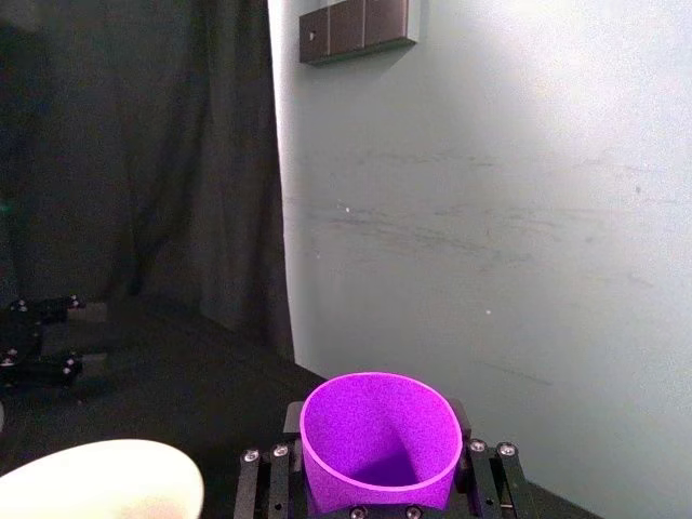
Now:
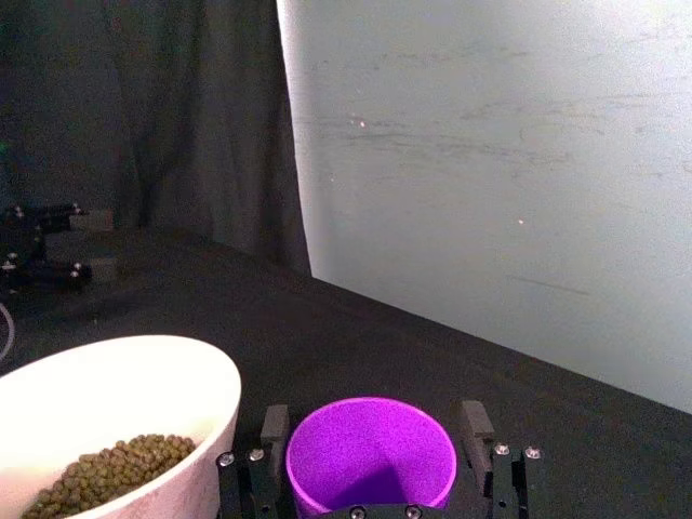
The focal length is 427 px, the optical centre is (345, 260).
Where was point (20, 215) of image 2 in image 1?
[22, 310]
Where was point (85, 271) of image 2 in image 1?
[77, 366]
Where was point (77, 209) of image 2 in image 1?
[75, 302]
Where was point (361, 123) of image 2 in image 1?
[346, 209]
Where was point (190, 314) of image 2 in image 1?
[170, 396]
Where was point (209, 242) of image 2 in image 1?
[195, 317]
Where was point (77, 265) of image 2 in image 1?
[70, 361]
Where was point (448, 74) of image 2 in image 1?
[424, 174]
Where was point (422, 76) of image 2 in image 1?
[401, 173]
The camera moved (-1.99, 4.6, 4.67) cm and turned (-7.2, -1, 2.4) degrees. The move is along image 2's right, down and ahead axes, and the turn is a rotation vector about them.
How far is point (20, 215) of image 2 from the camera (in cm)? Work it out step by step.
In image 1: (22, 310)
Lens distortion: small
With the camera's turn undone = (22, 310) rotated by (7.2, 1, -2.4) degrees = (37, 269)
Disparity in y = 269 − 215 = 54 px
Pixels from centre = 269 − 260 = 9 px
Depth = (focal length × move down − pixels from centre × move ahead) / disparity = (427 × 4.6 − 9 × 4.67) / 54 = (1964.2 − 42.03) / 54 = 1922.17 / 54 = 35.6 cm
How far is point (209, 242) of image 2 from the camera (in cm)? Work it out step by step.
In image 1: (195, 317)
Lens distortion: small
With the camera's turn undone = (195, 317) rotated by (7.2, 1, -2.4) degrees = (206, 269)
Disparity in y = 269 − 242 = 27 px
Pixels from centre = 269 − 260 = 9 px
Depth = (focal length × move down − pixels from centre × move ahead) / disparity = (427 × 4.6 − 9 × 4.67) / 27 = (1964.2 − 42.03) / 27 = 1922.17 / 27 = 71.2 cm
